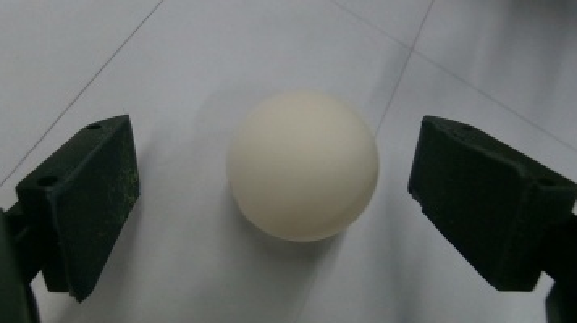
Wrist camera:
<question>how far away is the table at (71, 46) from the camera in this shot
Report lengths in cm. Leave out the unit.</question>
<answer>11.4</answer>
<question>how far away is the single ball from the camera in this shot
Report lengths in cm. Leave out the unit.</question>
<answer>7.7</answer>
<question>Wider than 2 cm? I mean the single ball. True or false?</question>
<answer>True</answer>
